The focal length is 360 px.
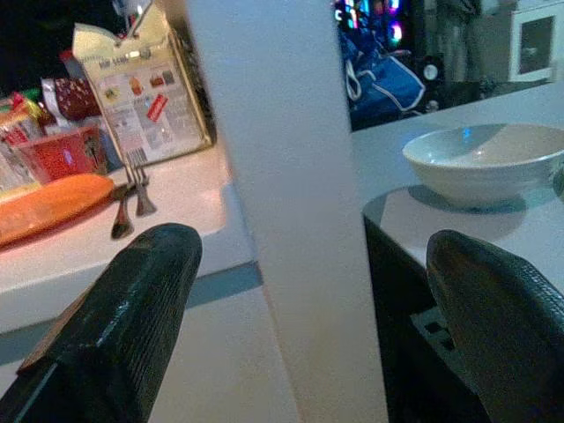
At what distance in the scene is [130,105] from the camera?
554 millimetres

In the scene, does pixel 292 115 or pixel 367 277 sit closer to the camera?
pixel 292 115

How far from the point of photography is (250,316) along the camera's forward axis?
327 millimetres

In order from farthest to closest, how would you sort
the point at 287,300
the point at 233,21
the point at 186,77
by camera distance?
the point at 186,77 → the point at 287,300 → the point at 233,21

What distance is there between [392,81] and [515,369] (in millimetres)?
959

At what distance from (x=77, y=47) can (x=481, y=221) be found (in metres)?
0.608

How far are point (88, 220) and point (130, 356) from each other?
1.256ft

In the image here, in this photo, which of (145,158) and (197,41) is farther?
(145,158)

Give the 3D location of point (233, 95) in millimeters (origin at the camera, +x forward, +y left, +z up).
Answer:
(242, 35, 80)

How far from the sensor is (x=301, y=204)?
0.922 ft

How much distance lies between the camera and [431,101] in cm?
116.7

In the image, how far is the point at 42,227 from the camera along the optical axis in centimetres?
38.8

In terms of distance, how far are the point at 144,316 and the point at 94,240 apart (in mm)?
313

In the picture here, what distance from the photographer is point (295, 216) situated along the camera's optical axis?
284 mm

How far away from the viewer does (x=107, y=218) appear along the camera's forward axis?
38.7 cm

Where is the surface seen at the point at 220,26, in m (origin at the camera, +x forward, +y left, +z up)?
(0.224, 0.041, 0.118)

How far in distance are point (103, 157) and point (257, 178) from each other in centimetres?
43.6

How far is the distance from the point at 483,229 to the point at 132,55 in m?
0.522

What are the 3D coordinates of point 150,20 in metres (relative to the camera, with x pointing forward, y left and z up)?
(0.552, 0.211, 0.300)

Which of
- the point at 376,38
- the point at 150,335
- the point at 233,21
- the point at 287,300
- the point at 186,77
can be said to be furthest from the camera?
the point at 376,38

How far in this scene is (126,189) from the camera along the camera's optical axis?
0.463m

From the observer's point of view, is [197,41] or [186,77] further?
[186,77]

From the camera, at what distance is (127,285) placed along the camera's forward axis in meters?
0.066
